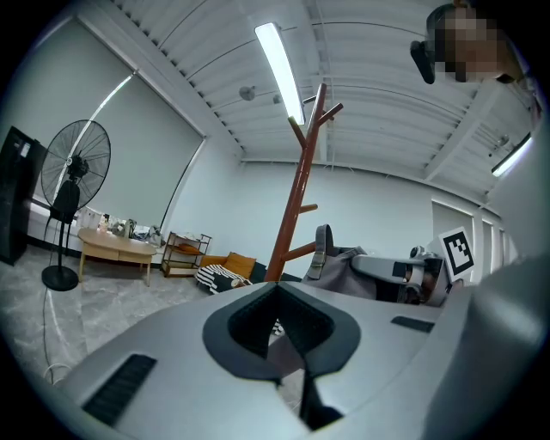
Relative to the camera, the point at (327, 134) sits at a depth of 1.75 m.
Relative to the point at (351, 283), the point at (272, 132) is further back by 1.93 m.
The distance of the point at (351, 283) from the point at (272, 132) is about 2.54 m.
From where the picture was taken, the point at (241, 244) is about 2.35 m away.
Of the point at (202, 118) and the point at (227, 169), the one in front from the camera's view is the point at (202, 118).
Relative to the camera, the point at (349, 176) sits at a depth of 2.06 m.
